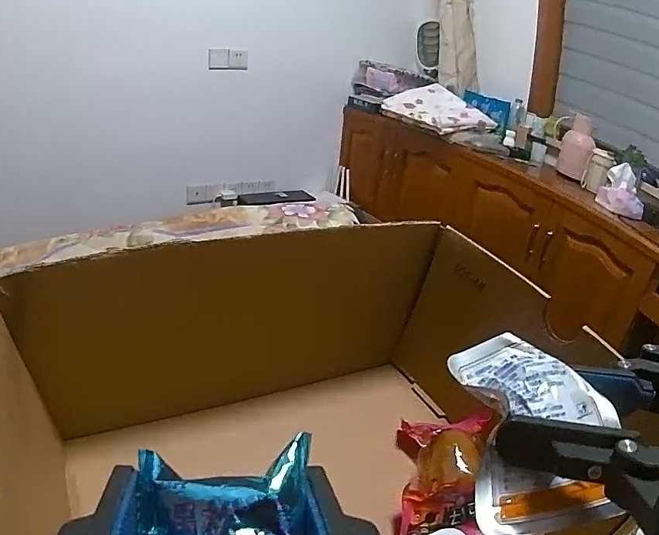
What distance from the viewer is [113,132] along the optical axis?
167.9 centimetres

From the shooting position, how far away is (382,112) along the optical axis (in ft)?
6.119

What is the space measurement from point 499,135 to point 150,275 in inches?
69.10

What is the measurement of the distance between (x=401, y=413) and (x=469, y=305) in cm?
9.3

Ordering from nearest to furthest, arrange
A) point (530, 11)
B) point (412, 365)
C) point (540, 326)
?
point (540, 326) < point (412, 365) < point (530, 11)

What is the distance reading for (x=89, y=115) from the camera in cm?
159.3

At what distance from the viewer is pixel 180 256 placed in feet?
0.818

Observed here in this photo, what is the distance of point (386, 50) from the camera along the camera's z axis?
216.7 centimetres

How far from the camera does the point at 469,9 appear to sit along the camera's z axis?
1.808m

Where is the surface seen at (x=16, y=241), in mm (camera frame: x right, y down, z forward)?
(-1242, -156, 1620)

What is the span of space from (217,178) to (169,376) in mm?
1854

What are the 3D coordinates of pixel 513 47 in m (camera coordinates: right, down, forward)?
(0.826, -0.955, 1.769)

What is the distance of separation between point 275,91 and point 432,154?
2.373 feet

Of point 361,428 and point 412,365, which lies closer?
point 361,428

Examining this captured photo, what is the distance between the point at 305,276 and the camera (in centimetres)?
30.0

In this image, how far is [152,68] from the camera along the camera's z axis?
1.653 m

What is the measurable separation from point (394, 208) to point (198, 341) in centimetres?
182.2

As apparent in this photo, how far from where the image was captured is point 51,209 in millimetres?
1661

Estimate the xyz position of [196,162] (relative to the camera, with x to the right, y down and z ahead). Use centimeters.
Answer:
(-54.4, -45.9, 193.9)

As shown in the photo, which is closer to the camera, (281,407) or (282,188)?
(281,407)

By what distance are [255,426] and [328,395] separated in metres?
0.063

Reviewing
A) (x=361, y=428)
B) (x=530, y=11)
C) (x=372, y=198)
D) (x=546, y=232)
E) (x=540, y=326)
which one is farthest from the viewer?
(x=372, y=198)
